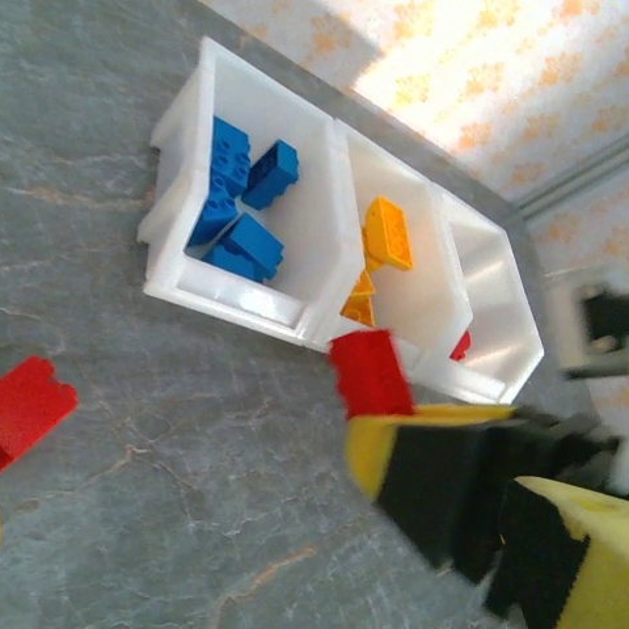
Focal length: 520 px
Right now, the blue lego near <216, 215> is 10.4 inches from the gripper tips.
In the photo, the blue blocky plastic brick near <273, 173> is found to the right of the gripper.
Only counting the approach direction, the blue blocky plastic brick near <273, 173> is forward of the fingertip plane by 13.0 inches.
